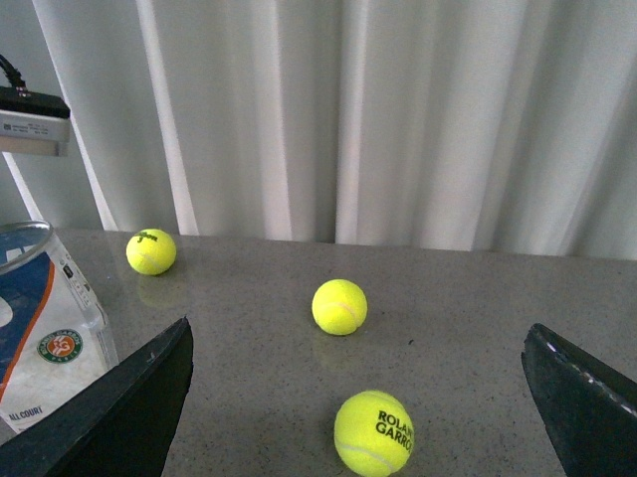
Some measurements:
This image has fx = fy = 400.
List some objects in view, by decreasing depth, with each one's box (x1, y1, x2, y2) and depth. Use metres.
1. yellow tennis ball: [126, 229, 176, 275], 0.575 m
2. yellow tennis ball: [312, 279, 367, 336], 0.464 m
3. yellow tennis ball: [334, 391, 414, 477], 0.317 m

